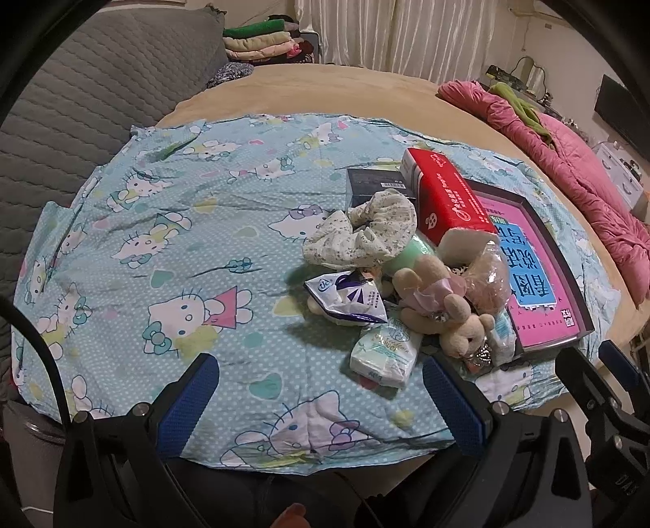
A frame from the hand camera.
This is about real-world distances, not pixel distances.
- distance from the point at (452, 413) to the point at (228, 88): 46 in
- the red tissue box distance from viewpoint: 9 in
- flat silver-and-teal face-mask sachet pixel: not visible
- the Hello Kitty cloth at (183, 252) distance to camera: 11 in
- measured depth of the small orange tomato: not in this picture
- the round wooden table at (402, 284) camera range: round wooden table not found
- the point at (262, 93) observed depth: 26 in
- floral scrunchie pixel: (365, 231)
